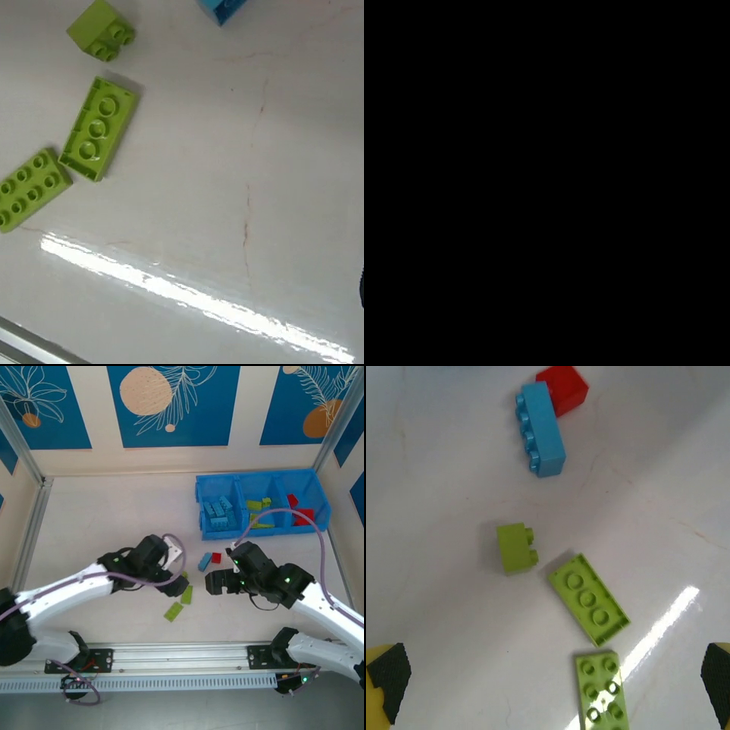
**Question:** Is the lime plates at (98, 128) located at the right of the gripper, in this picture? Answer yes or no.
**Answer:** no

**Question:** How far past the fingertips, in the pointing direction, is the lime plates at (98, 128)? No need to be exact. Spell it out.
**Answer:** seventeen centimetres

